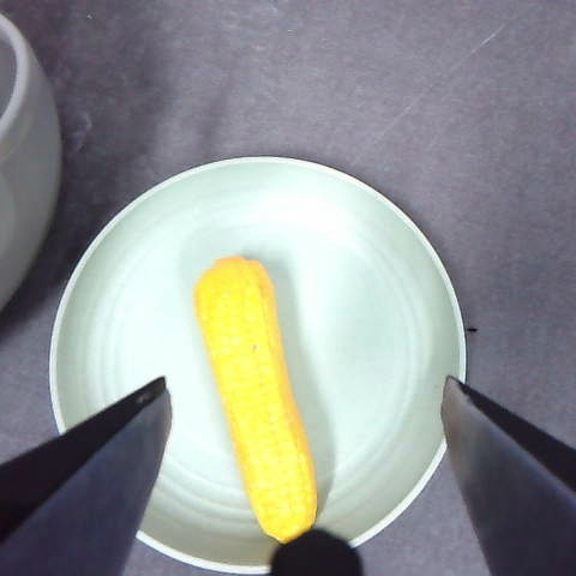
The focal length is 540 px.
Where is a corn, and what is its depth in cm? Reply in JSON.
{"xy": [256, 397], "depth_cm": 24.6}
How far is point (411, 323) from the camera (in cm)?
28.5
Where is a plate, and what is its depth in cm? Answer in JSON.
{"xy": [382, 301], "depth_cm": 28.9}
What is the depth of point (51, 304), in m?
0.296
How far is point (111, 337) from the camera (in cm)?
28.4
